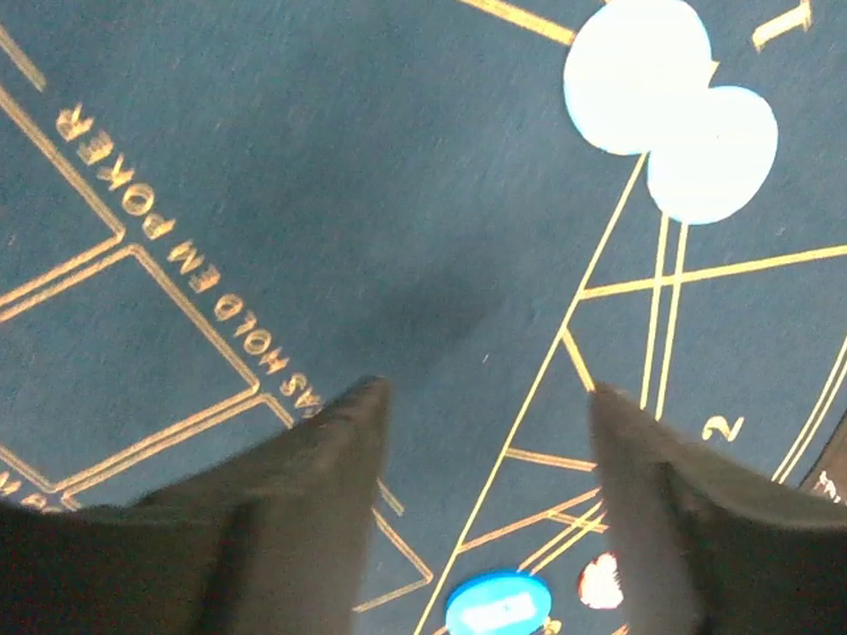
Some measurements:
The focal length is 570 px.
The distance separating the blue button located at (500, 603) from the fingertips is 6.5 inches.
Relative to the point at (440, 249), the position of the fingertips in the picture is lower.
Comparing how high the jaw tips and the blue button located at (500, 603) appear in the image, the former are higher.
